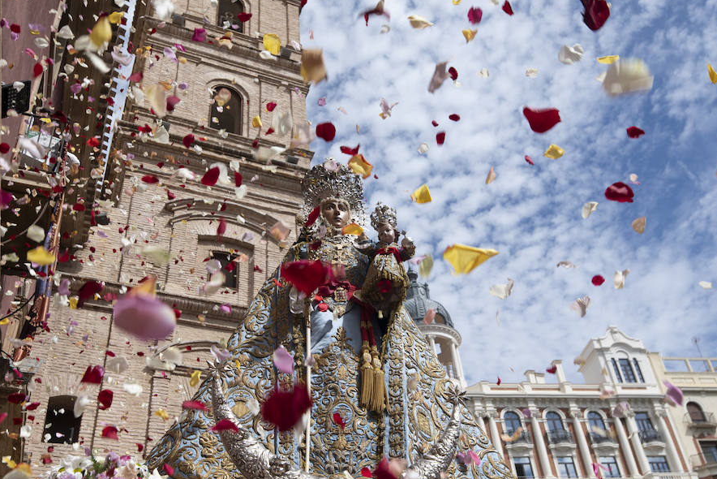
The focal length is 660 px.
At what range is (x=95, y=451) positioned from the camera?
3422mm

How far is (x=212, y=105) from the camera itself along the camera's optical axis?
54.0 ft

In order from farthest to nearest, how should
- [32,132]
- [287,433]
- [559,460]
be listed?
[559,460]
[32,132]
[287,433]

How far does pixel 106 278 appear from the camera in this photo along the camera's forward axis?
40.4 ft

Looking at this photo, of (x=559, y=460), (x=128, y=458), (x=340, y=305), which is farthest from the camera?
(x=559, y=460)

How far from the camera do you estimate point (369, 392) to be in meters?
5.20

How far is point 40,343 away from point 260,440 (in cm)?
841

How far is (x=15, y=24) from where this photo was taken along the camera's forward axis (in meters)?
5.56

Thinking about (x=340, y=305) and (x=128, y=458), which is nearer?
(x=128, y=458)

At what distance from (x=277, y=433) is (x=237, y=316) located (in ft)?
28.1

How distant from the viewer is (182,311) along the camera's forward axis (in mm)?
12701

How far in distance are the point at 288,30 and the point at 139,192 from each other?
7.74 metres

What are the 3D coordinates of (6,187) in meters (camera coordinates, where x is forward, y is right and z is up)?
(6.16, -3.39, 0.50)

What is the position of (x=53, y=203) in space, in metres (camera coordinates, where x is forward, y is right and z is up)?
(6.95, -3.30, 0.39)

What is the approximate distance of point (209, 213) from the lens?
14.1m

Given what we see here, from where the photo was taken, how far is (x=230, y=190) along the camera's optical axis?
14.5m

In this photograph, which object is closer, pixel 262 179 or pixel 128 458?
pixel 128 458

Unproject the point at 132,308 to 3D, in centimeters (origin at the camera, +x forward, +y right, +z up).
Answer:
(279, -99, -30)

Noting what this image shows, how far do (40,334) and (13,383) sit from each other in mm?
4719

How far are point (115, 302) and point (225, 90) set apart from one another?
14.6 meters

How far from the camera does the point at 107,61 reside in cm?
826

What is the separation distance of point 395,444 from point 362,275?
1.65m

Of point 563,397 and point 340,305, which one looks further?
point 563,397
